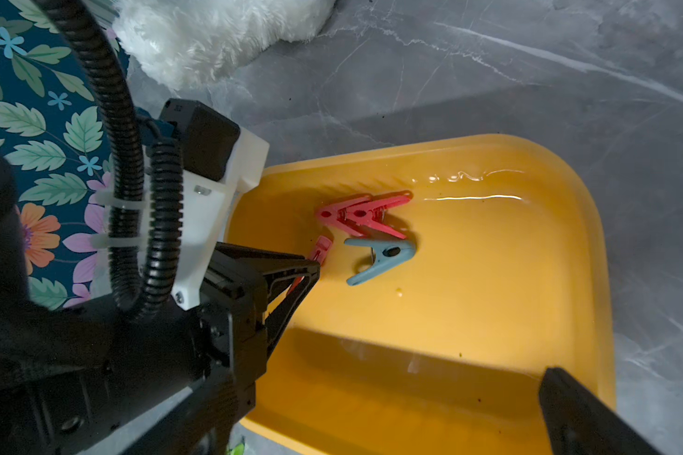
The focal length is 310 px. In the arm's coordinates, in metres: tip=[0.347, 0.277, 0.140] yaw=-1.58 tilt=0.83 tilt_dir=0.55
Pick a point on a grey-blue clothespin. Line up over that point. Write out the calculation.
Grey-blue clothespin: at (393, 252)
Spot straight below the gripper: (479, 331)
Offset right in the picture ≈ -0.056 m
Offset up in the picture ≈ 0.047 m
Picture right, in the arm's axes = (cos(yaw), sin(yaw)) = (cos(-1.58), sin(-1.58)) = (-0.009, -1.000)
Picture up, in the arm's axes = (-sin(yaw), cos(yaw)) = (1.000, -0.009)
Move = offset right * picture right + offset up * picture up = -0.056 * (-0.009, -1.000) + 0.047 * (1.000, -0.009) = (0.048, 0.056) m
New position = tip + move = (0.347, 0.277) + (0.048, 0.056) = (0.395, 0.333) m
Distance to move = sqrt(0.048^2 + 0.056^2) = 0.074 m
Already lined up (within 0.02 m)? 0.074 >= 0.02, so no
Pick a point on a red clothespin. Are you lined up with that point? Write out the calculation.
Red clothespin: at (362, 213)
Spot straight below the gripper: (479, 331)
Offset right in the picture ≈ -0.079 m
Offset up in the picture ≈ 0.076 m
Picture right, in the arm's axes = (cos(yaw), sin(yaw)) = (cos(-1.58), sin(-1.58)) = (-0.009, -1.000)
Picture up, in the arm's axes = (-sin(yaw), cos(yaw)) = (1.000, -0.009)
Move = offset right * picture right + offset up * picture up = -0.079 * (-0.009, -1.000) + 0.076 * (1.000, -0.009) = (0.077, 0.078) m
New position = tip + move = (0.347, 0.277) + (0.077, 0.078) = (0.424, 0.355) m
Distance to move = sqrt(0.077^2 + 0.078^2) = 0.110 m
Lined up (within 0.02 m)? 0.110 >= 0.02, so no
